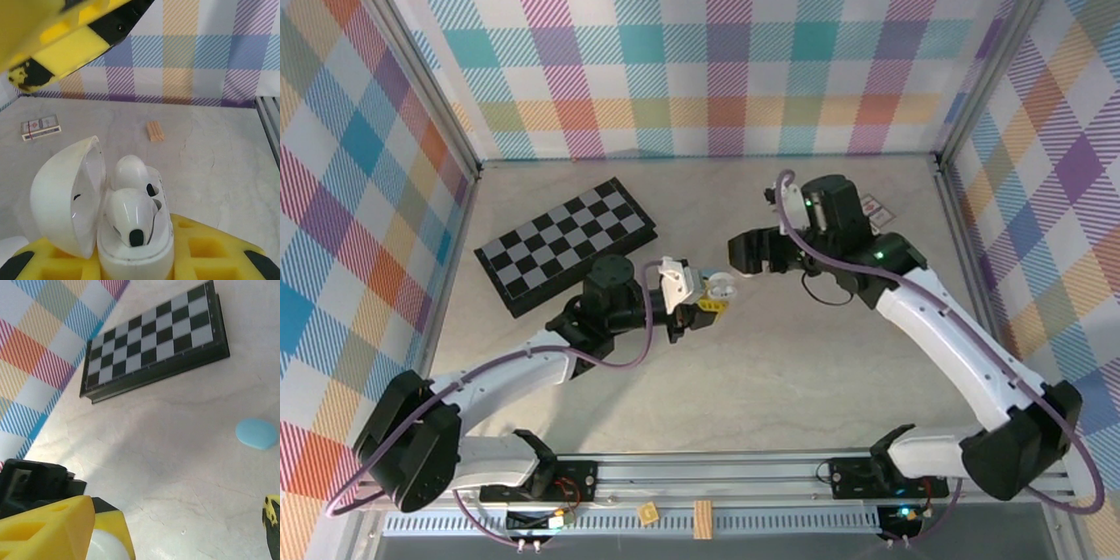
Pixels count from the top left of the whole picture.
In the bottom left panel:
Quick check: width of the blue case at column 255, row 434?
6.0 cm
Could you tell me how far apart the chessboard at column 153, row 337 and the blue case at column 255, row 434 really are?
30.3 cm
